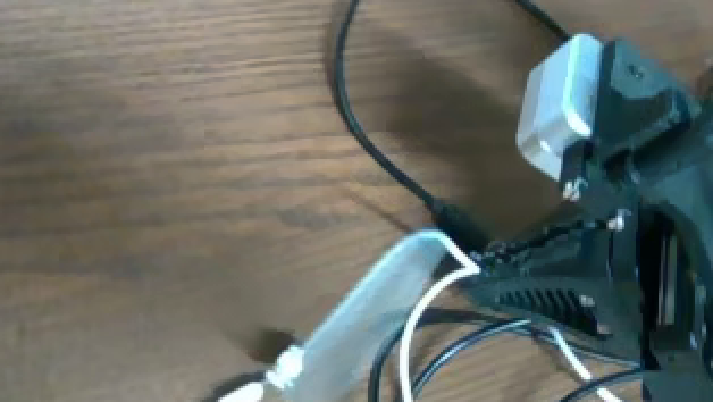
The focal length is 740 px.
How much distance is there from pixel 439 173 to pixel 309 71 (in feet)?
0.273

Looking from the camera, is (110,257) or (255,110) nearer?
(110,257)

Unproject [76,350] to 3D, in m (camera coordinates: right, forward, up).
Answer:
(-0.111, 0.287, -0.059)

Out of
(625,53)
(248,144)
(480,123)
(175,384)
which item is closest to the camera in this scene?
(625,53)

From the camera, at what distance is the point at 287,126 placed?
36.0 centimetres

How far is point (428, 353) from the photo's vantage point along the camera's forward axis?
1.103 ft

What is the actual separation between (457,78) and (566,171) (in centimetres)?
18.8

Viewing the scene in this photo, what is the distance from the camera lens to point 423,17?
41.7cm

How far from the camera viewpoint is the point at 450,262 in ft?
1.159

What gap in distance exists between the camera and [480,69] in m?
0.416

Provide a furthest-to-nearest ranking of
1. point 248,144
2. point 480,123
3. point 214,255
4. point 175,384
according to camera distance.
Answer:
point 480,123 → point 248,144 → point 214,255 → point 175,384

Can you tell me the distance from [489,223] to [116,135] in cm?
18.4

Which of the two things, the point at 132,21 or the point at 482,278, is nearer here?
the point at 482,278

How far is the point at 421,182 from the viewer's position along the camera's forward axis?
0.372m

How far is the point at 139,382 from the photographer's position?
29.0 cm

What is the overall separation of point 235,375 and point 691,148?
19.3cm

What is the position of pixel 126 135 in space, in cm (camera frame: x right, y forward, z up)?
(-10.3, 33.0, 2.9)

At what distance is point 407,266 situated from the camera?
34.7 centimetres

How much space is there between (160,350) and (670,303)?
0.637 feet

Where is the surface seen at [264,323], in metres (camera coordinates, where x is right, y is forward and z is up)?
(-0.040, 0.316, -0.053)

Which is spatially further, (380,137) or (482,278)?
(380,137)

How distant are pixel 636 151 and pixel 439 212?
5.95 inches

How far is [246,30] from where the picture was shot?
14.72 inches
